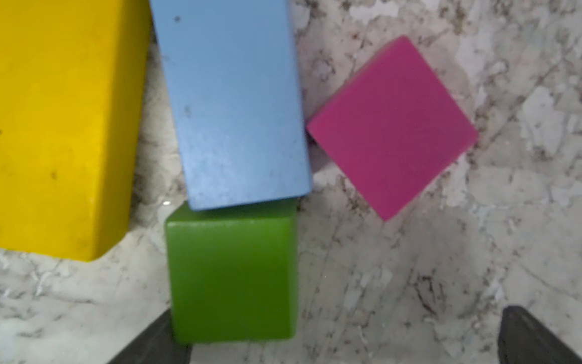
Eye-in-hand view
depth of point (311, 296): 105 mm
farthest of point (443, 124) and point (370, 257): Point (370, 257)
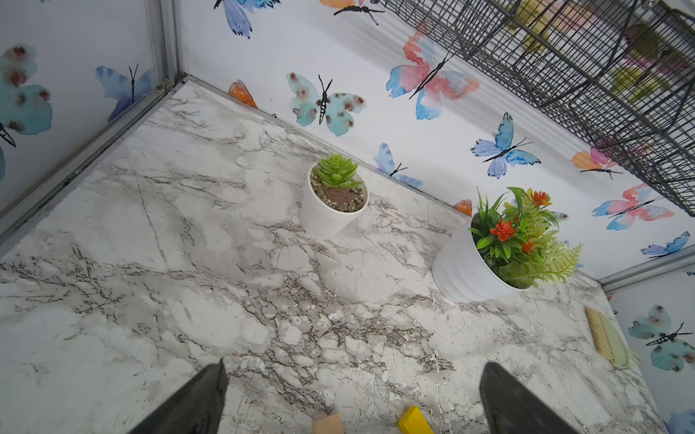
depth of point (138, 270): 290 mm
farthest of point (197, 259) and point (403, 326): Point (403, 326)
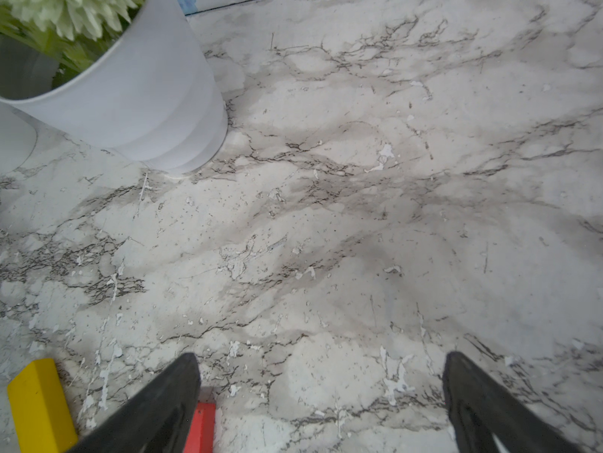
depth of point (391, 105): 221 mm
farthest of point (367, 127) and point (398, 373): Point (367, 127)
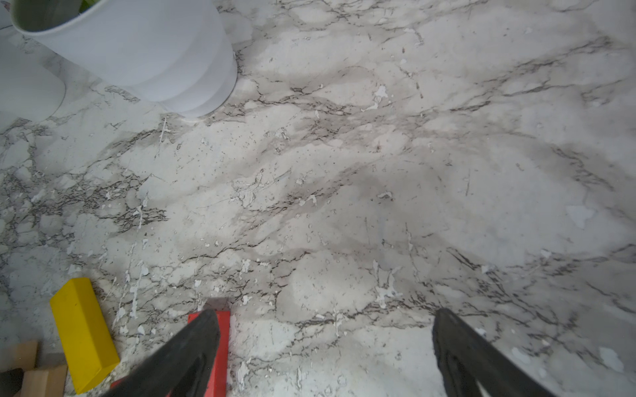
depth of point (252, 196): 210 mm
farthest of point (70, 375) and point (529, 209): Point (70, 375)
